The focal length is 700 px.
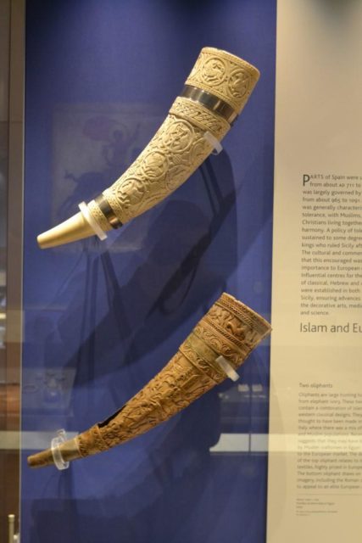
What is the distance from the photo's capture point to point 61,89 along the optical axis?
291 centimetres

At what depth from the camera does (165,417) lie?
271 centimetres

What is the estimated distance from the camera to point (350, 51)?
9.57ft

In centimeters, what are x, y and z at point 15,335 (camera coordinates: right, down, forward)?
(-68, 27, 289)

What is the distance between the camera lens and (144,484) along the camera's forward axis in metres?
2.96

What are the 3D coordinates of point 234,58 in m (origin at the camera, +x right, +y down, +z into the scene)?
(0.20, -0.80, 2.62)

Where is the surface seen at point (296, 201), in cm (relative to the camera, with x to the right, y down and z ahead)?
(48, -29, 291)

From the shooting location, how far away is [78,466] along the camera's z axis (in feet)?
9.64

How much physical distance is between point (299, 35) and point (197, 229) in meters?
0.91

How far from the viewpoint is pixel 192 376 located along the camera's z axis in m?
2.62

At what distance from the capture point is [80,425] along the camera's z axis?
9.57 ft

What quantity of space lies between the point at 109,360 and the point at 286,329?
2.45 feet

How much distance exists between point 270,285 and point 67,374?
0.93 metres

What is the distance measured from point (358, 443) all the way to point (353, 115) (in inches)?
54.4

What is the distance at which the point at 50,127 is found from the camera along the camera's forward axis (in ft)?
9.53

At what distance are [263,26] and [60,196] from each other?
1.10m

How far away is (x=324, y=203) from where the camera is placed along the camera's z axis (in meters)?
2.92

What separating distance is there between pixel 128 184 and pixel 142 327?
0.63m
